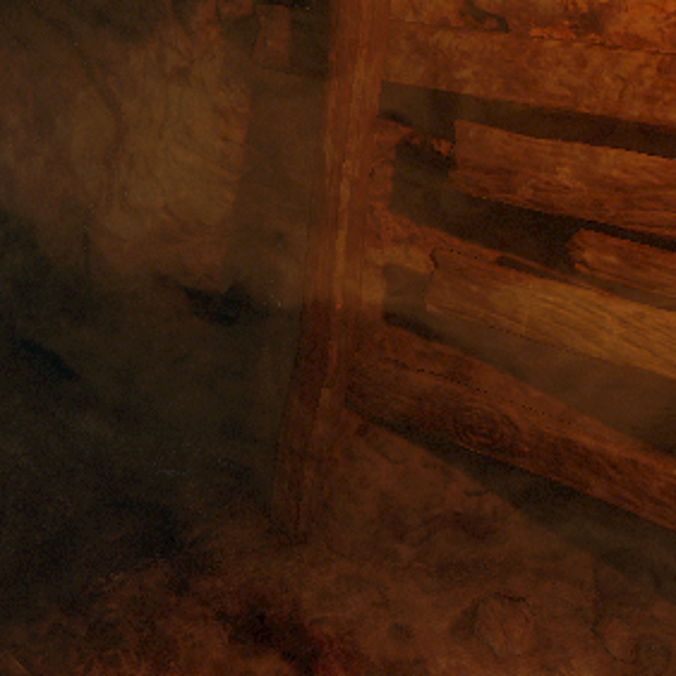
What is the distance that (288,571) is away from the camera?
3.46 m

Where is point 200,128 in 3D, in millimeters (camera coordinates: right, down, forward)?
(-629, -958, 3336)

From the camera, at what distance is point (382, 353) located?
11.2 feet

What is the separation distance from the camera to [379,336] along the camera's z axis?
134 inches

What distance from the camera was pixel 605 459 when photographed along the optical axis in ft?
9.78

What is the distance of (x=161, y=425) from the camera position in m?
4.31

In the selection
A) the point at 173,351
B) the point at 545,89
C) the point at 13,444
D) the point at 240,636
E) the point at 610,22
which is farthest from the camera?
the point at 173,351

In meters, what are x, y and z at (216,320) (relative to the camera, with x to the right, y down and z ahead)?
(-0.65, -0.11, 4.01)

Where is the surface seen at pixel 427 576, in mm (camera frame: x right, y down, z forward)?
(336, 956, 3544)

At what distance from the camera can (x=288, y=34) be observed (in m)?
2.80

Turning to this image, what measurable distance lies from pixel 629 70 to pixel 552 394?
4.75 ft

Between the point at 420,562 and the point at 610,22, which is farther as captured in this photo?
the point at 420,562

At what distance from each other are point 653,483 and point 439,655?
1096mm

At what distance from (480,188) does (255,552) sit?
1.84 metres

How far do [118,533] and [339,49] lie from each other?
234cm

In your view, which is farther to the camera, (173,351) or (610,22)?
(173,351)

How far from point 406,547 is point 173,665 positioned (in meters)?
1.08

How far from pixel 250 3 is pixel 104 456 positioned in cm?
238

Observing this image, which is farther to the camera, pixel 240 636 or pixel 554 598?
pixel 554 598

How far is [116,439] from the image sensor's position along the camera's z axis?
4.11m

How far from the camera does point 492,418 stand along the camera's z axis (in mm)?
3113

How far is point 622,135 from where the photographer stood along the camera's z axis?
9.56 feet

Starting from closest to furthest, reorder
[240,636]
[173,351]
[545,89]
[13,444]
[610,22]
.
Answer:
[545,89]
[610,22]
[240,636]
[13,444]
[173,351]
